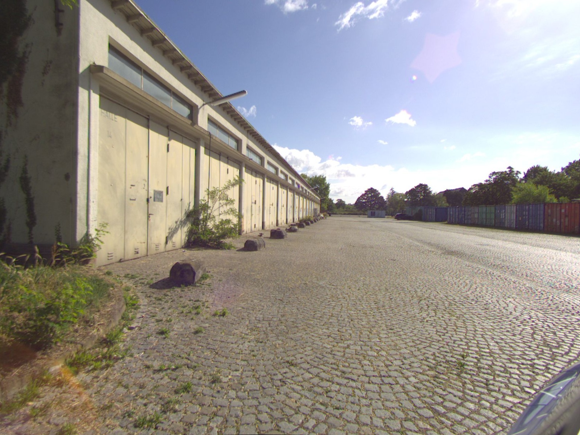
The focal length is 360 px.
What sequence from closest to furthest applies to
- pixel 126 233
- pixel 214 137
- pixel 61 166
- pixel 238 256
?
pixel 61 166
pixel 126 233
pixel 238 256
pixel 214 137

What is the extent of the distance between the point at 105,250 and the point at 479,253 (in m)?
13.6

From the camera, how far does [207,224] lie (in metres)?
12.9

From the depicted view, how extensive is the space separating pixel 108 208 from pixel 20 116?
2.36 metres

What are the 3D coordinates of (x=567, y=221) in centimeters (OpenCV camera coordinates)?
(2318, 31, 3214)

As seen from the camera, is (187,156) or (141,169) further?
(187,156)

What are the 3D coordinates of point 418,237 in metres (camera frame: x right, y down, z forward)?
(8.11, 1.23, 23.68)

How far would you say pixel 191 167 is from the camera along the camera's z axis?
1224 cm

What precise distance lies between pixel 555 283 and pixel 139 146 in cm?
1041

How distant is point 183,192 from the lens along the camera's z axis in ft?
37.9

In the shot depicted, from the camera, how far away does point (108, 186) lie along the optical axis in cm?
765

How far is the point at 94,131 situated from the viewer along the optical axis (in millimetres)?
6950

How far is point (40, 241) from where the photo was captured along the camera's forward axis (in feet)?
21.6

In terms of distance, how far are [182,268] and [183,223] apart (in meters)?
5.32

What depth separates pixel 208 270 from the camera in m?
7.70

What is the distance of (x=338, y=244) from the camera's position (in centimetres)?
1573

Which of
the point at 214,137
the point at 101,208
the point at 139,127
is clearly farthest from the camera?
the point at 214,137

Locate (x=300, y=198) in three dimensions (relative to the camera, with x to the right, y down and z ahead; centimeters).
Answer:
(143, -262, 5097)

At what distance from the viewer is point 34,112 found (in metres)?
6.57

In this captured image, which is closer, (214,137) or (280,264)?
(280,264)

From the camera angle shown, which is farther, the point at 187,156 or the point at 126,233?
the point at 187,156

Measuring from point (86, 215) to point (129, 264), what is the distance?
1.69 metres

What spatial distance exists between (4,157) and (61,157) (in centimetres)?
127
